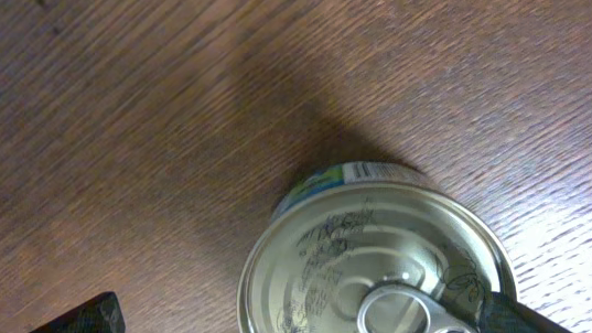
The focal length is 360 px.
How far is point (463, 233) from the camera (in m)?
0.093
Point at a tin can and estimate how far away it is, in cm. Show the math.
Pixel: (378, 264)
Endpoints: (244, 270), (509, 270)
Apparent span = 509 − 244 = 265 px
Physical span ≈ 7.3 cm
Depth = focal length × physical span / apparent span = 360 × 7.3 / 265 = 9.9 cm
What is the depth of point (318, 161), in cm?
12.3
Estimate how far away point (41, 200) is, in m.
0.136
